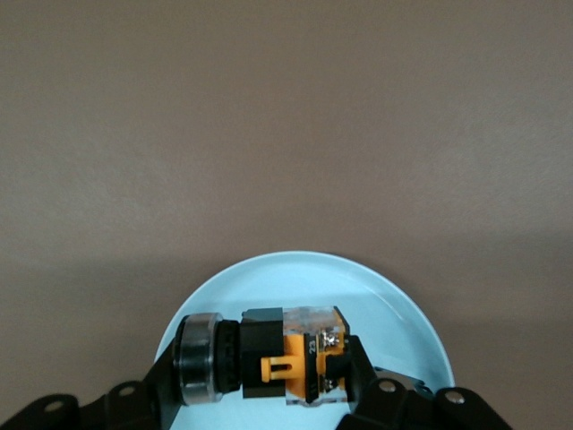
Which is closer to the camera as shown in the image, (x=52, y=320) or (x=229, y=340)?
(x=229, y=340)

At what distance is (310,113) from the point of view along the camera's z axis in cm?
22.3

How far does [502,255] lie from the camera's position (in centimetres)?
21.3

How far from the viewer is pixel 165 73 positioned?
231 mm

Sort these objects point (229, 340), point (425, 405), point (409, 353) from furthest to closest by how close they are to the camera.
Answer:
1. point (409, 353)
2. point (229, 340)
3. point (425, 405)

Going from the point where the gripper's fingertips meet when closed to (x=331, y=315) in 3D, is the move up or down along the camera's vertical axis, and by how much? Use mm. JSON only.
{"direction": "up", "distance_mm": 20}

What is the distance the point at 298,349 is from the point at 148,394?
0.054 m

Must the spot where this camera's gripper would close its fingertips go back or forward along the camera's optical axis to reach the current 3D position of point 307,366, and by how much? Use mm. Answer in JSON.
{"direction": "back", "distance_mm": 35}

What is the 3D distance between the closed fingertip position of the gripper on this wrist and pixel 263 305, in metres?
0.058

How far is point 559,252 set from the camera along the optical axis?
0.211 metres

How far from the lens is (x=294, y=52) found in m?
0.224

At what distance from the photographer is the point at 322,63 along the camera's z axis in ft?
0.731

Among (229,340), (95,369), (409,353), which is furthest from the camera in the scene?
(95,369)

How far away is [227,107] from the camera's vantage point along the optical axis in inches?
8.96

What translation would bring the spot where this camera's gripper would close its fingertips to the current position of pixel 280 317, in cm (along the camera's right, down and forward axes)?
(0.7, -2.1, -1.8)

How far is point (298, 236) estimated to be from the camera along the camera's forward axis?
8.79 inches

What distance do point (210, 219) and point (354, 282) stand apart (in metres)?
0.101

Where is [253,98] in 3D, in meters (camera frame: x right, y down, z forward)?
(-0.023, -0.079, 0.226)

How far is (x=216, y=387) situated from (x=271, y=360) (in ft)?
0.081

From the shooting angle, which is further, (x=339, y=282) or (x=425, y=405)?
(x=339, y=282)

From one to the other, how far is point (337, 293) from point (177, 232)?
0.112m

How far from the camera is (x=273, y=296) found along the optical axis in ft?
0.724

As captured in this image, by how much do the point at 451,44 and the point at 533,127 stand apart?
0.237 feet

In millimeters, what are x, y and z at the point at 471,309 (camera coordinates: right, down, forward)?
(113, 56, 215)

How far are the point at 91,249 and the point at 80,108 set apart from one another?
0.317 ft

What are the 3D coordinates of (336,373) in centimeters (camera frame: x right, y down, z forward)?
(1.8, 5.8, 13.1)

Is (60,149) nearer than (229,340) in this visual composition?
No
